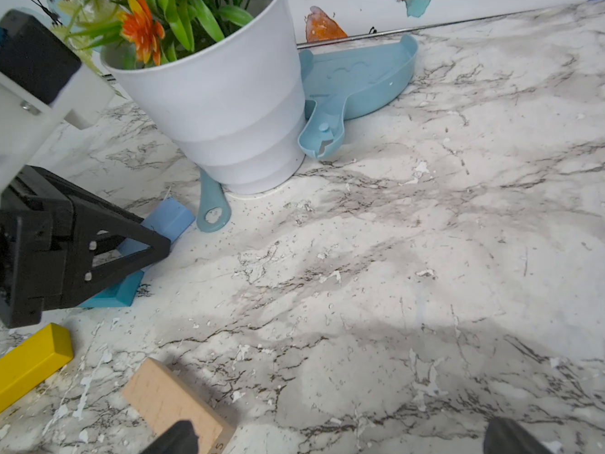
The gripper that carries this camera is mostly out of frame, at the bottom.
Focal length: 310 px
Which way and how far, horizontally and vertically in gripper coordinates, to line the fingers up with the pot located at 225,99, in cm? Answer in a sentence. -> In the tool frame, pointing the fingers straight at the pot located at 225,99 calls for a shift of 7.0 cm to the left and 8.9 cm up.
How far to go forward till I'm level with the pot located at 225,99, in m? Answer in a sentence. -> The pot located at 225,99 lies ahead of the gripper tips, along the gripper axis, by 0.149 m.
